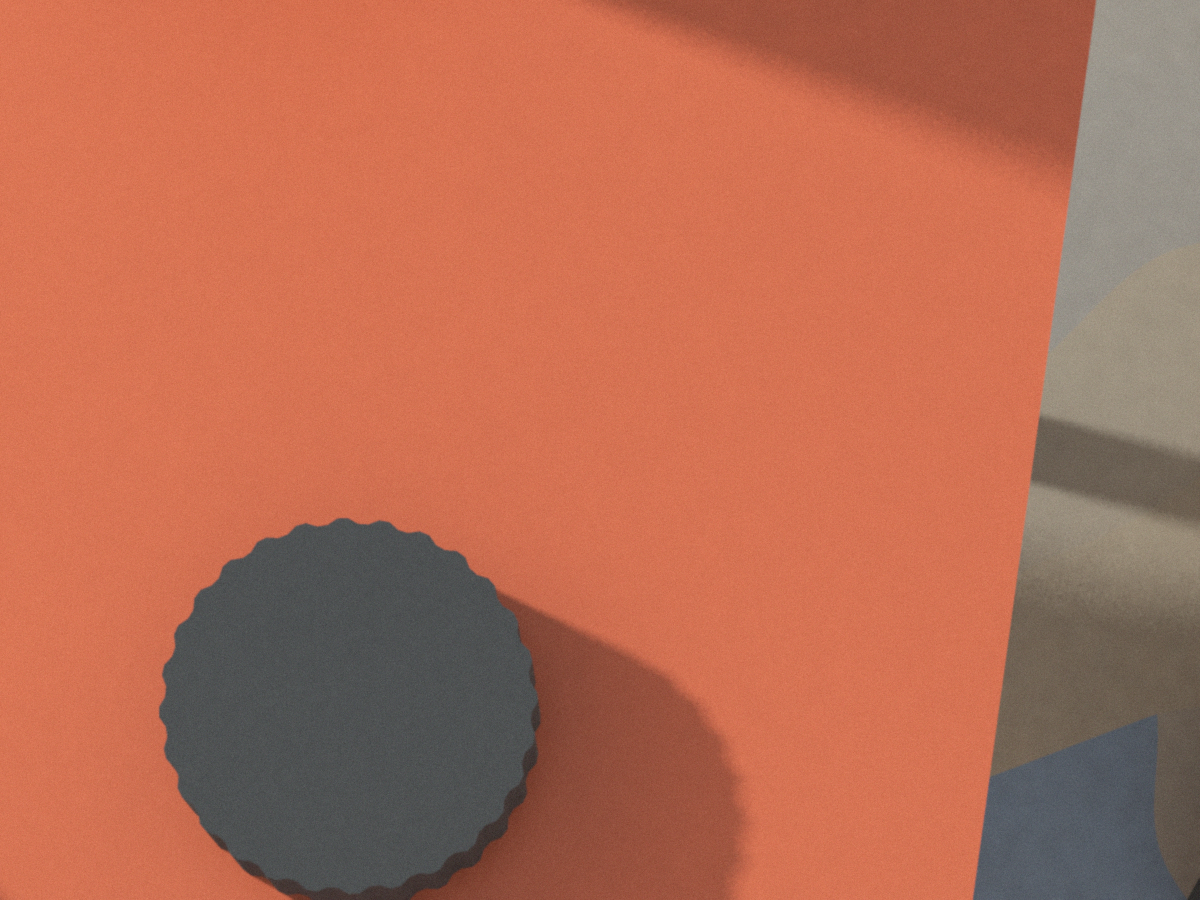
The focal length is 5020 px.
In camera coordinates, the cap at <351, 712> has a depth of 50.5cm.
Comparing how far point <1062, 281> and point <138, 179> are from the camera, the nearer is point <138, 179>.
Of point <414, 277> and point <1069, 232>, the one with the larger depth is point <1069, 232>.
From the viewpoint of this photo, point <983, 535> is 52.4cm away.
In camera coordinates, point <839, 878> has a depth of 51.8cm.
Point <714, 697> has a depth from the camera of 52.2cm.
distance from the cap at <351, 712> to point <983, 535> is roughly 7.0cm
